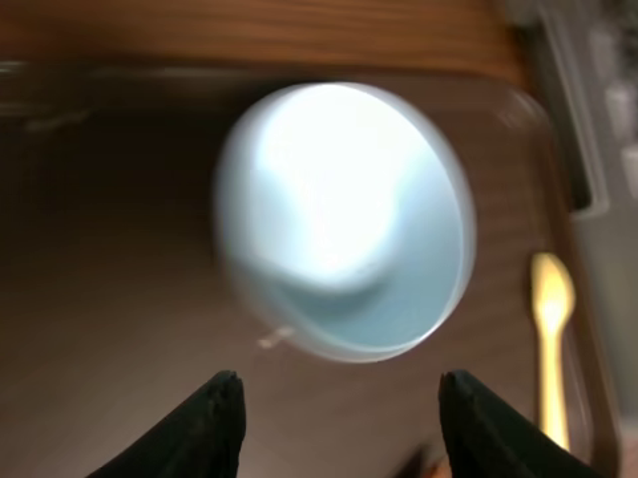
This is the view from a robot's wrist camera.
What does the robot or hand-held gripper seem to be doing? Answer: It seems to be reaching toward a pale bowl, perhaps to pick it up or move it.
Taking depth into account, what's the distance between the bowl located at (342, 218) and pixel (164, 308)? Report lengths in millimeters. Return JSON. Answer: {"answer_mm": 102}
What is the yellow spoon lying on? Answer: The yellow spoon is lying on a dark brown surface that looks like a tray or tabletop.
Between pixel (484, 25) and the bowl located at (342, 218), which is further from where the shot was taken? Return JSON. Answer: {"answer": "pixel (484, 25)"}
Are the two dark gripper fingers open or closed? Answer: The gripper fingers are open, with a gap between them.
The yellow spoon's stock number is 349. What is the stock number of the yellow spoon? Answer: 349
